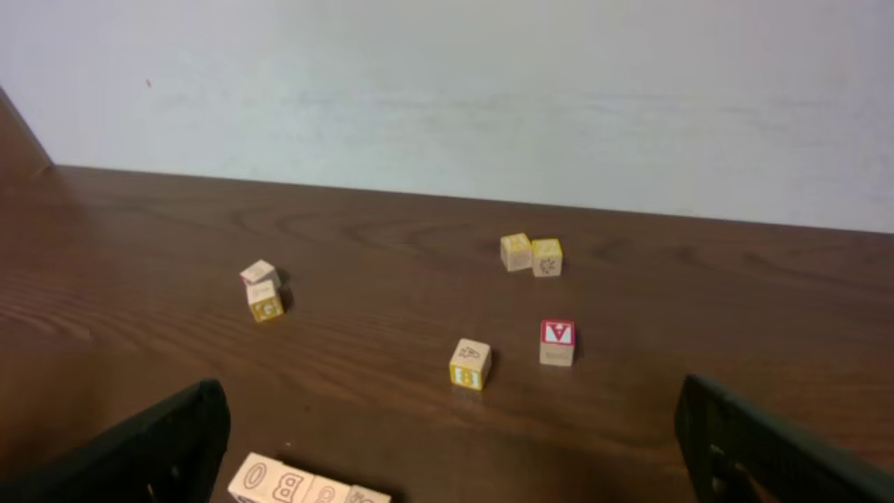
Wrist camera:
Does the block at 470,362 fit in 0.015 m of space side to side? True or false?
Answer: False
